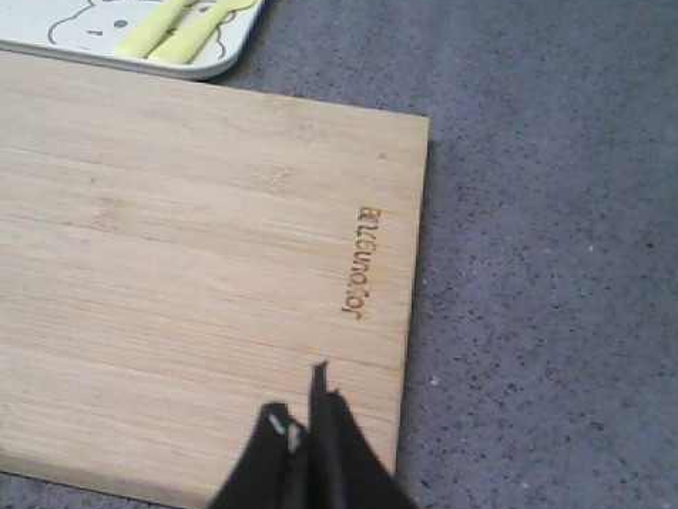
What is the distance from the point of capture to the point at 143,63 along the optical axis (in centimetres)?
41.4

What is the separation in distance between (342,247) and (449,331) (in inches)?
2.38

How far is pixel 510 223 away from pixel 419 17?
222 mm

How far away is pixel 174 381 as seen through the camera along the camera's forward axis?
0.261 m

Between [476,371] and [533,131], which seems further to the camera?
[533,131]

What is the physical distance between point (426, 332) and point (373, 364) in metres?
0.045

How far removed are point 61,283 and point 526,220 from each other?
0.763ft

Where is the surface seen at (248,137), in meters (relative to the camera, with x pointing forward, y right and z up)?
(0.372, -0.048, 0.062)

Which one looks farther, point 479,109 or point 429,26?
point 429,26

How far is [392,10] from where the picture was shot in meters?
0.531

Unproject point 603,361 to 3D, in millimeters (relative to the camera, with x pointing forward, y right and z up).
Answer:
(314, 114, -46)

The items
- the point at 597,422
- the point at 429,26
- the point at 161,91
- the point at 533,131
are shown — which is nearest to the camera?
the point at 597,422

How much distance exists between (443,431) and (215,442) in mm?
91

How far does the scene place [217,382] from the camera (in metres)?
0.262

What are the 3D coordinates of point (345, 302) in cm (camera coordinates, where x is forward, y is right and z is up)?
(29.8, 0.3, -2.1)

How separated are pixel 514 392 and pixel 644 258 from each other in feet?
0.386

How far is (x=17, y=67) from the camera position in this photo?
1.295 feet

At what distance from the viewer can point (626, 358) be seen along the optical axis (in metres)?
0.316

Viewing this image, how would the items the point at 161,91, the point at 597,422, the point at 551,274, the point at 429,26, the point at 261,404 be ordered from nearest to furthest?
the point at 261,404
the point at 597,422
the point at 551,274
the point at 161,91
the point at 429,26

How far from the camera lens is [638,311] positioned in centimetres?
33.7

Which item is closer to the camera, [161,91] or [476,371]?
[476,371]

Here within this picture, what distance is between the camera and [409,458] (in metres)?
0.269

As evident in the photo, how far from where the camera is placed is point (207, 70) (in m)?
0.421
